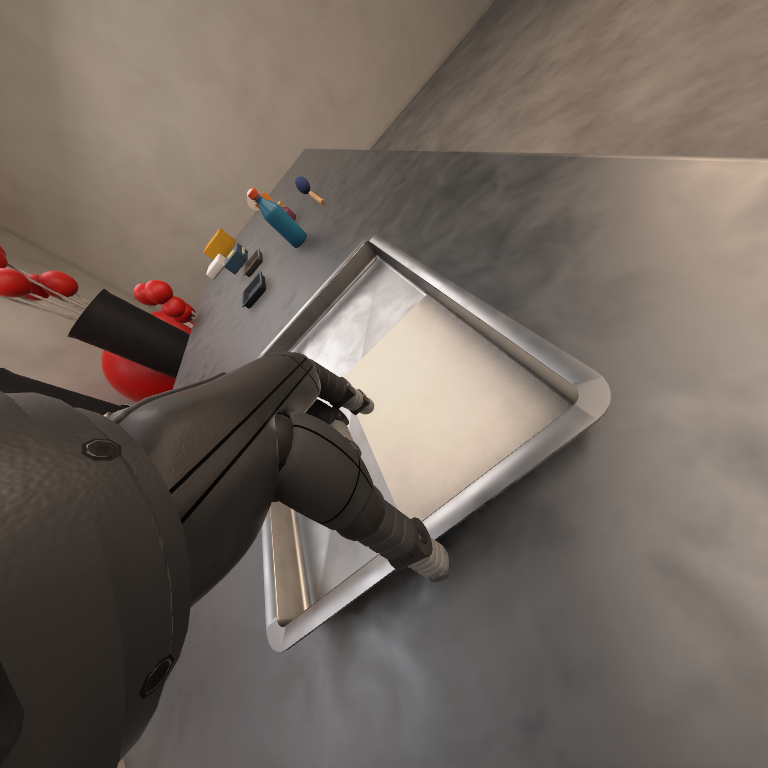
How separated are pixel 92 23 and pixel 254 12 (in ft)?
4.61

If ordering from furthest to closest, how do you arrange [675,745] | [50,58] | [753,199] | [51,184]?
[51,184]
[50,58]
[753,199]
[675,745]

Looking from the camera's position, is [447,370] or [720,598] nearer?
[720,598]

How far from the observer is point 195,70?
2746mm

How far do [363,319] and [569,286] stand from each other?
10.30 inches

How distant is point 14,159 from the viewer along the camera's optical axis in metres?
2.69

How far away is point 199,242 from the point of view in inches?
141.74

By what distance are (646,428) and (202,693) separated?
48.5 centimetres

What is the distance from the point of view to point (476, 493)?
0.578ft

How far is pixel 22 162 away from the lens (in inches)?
107.19

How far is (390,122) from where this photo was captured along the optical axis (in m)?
3.53

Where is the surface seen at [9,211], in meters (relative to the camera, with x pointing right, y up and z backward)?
(-3.966, 1.827, -2.885)

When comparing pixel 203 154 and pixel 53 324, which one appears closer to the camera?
pixel 53 324

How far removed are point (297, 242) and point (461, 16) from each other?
4644 mm

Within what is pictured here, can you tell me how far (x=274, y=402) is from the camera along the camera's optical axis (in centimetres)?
7.7

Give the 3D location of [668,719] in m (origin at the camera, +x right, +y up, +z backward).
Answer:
(0.128, -0.151, -0.123)

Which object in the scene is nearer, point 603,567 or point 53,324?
point 603,567

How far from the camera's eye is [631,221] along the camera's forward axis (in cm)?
23.5

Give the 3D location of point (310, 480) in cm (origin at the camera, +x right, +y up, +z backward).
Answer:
(-2.0, -2.6, -7.3)

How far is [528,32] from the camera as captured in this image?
7.409 feet

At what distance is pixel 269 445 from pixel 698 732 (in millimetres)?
217

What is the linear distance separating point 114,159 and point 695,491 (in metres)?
4.80

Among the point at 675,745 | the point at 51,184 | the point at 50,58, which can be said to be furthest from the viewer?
the point at 51,184
